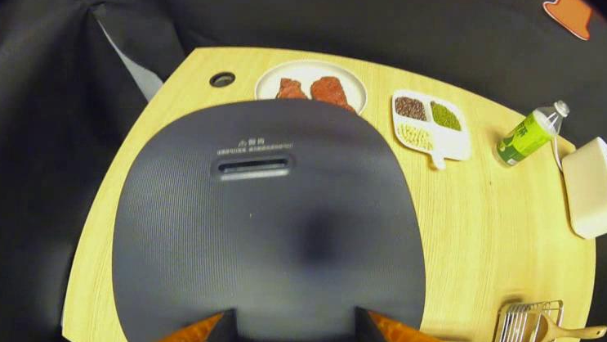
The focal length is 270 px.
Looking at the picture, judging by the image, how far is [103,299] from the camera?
270 millimetres

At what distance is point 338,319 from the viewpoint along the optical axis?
0.421ft

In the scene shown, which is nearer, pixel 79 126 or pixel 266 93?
pixel 266 93

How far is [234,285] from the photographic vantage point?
13.6cm

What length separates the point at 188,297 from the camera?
0.130 m

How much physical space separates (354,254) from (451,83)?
1.848 ft

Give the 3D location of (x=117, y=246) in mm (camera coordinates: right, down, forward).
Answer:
(-132, 56, 143)

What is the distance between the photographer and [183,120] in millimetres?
204

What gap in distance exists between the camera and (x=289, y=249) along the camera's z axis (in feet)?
0.493

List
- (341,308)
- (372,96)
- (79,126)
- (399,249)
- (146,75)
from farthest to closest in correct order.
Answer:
(146,75) > (79,126) > (372,96) > (399,249) > (341,308)

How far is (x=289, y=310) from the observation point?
13.0cm

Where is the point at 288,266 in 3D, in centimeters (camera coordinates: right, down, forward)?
(-0.8, 6.4, 14.5)

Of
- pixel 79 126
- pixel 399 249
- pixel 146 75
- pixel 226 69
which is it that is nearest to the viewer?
pixel 399 249

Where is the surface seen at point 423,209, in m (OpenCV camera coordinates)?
(0.172, 0.056, 0.341)

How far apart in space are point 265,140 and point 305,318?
142 millimetres

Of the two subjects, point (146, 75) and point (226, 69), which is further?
point (146, 75)

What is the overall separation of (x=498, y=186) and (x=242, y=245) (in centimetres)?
46.1

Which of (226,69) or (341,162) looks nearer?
(341,162)

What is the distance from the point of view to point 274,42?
590mm

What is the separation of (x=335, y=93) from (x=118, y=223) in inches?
16.60

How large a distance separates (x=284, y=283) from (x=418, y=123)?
408 millimetres

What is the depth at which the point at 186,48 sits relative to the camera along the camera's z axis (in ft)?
2.377

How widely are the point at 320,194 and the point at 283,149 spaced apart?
0.154 feet
